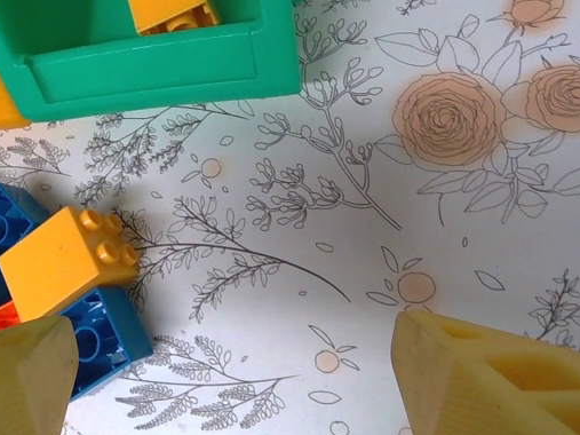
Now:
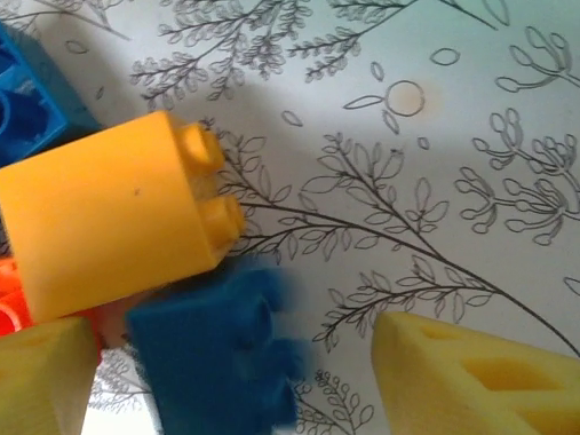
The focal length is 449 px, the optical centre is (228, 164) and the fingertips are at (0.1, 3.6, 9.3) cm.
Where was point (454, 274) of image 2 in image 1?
[257, 258]
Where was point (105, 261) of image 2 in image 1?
[51, 286]
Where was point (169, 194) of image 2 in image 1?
[75, 245]
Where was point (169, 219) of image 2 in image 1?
[77, 257]
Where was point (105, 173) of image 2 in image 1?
[46, 242]
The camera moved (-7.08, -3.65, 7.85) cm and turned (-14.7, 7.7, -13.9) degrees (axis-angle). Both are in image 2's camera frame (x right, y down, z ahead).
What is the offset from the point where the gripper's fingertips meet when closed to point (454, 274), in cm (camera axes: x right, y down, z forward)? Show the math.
In image 1: (257, 258)
Lens distortion: small
Without the rotation = (257, 258) rotated by (14.7, -7.7, 13.9) degrees = (188, 139)
Shift in x = 188 - 454 = -266 px
Pixels from centre = 188 - 228 = -40 px
Depth = (focal length * move right - pixels from centre * move ahead) / shift = (449 * (-7.08) - (-40) * 7.85) / (-266) = (-3178.92 - (-314)) / (-266) = -2864.92 / (-266) = 10.8 cm
Right of the camera = (x - centre x) * depth / focal length = (454 - 228) * 10.8 / 449 = 5.4 cm
Down from the camera = (y - centre y) * depth / focal length = (274 - 164) * 10.8 / 449 = 2.6 cm
From the fingertips = (right, down, depth) - fingertips = (5.4, 2.6, 10.8) - (0.1, 3.6, 9.3) = (5.3, -1.0, 1.5) cm
Would the fingertips close on that exact spot? no
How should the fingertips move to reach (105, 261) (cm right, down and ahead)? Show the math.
In image 1: (51, 286)
Lens distortion: small
Without the rotation = (51, 286) rotated by (14.7, -7.7, 13.9) degrees = (-29, 118)
Shift in y = 118 - 261 = -143 px
Pixels from centre = 118 - 164 = -46 px
Depth = (focal length * move down - pixels from centre * move ahead) / shift = (449 * (-3.65) - (-46) * 7.85) / (-143) = (-1638.85 - (-361.1)) / (-143) = -1277.75 / (-143) = 8.9 cm
Right of the camera = (x - centre x) * depth / focal length = (105 - 228) * 8.9 / 449 = -2.4 cm
Down from the camera = (y - centre y) * depth / focal length = (261 - 164) * 8.9 / 449 = 1.9 cm
From the fingertips = (right, down, depth) - fingertips = (-2.4, 1.9, 8.9) - (0.1, 3.6, 9.3) = (-2.5, -1.7, -0.4) cm
Would the fingertips close on that exact spot? maybe
